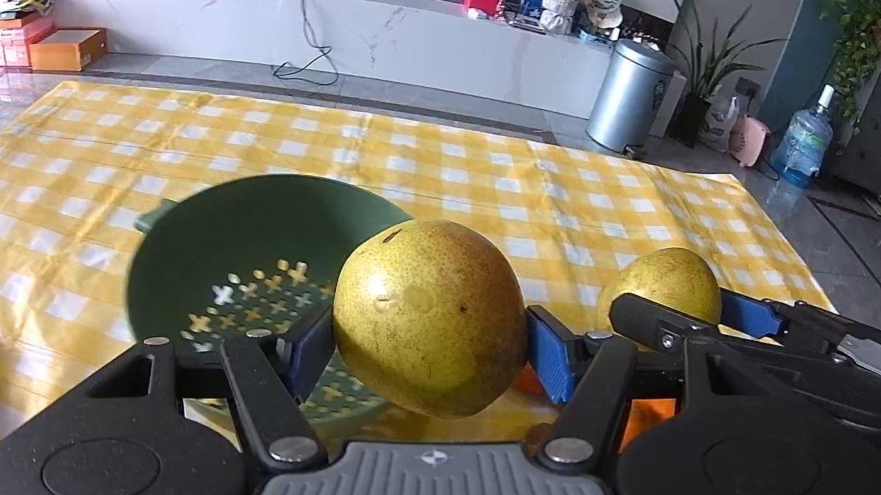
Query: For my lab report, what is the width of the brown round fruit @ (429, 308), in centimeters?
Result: 6cm
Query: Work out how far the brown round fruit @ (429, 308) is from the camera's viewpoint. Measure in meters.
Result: 0.12m
